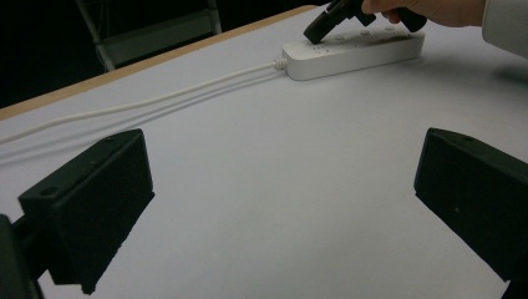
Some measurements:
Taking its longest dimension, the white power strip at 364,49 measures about 19.6 centimeters.
